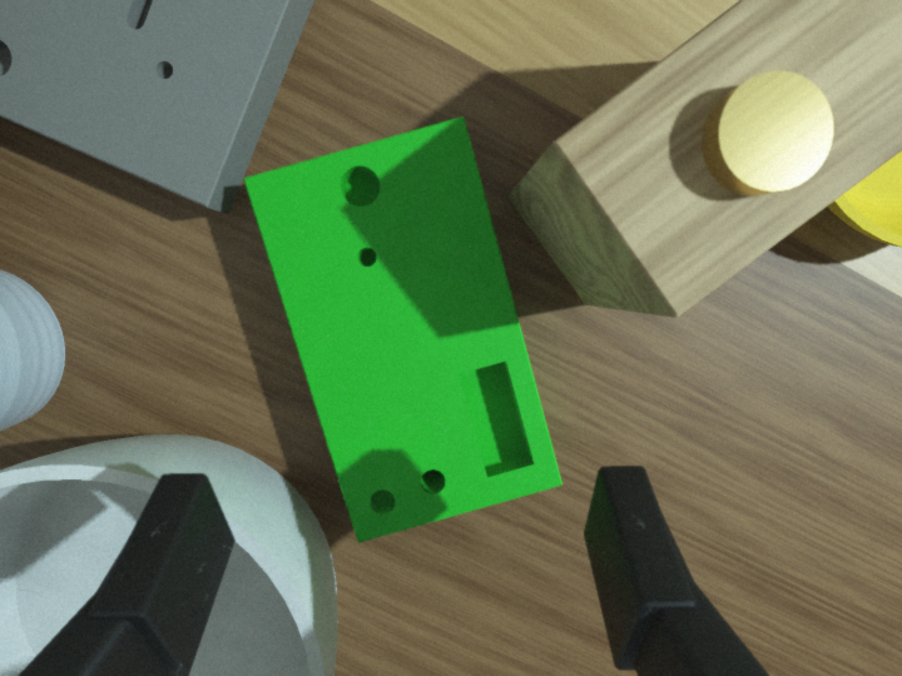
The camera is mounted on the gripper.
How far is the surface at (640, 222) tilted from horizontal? 0°
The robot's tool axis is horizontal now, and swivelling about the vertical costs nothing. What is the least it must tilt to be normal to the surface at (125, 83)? 90°
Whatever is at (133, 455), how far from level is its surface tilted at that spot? 86°
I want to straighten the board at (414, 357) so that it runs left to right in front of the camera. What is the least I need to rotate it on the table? 74°
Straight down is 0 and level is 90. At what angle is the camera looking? 6°
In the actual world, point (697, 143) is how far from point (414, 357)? 4 inches
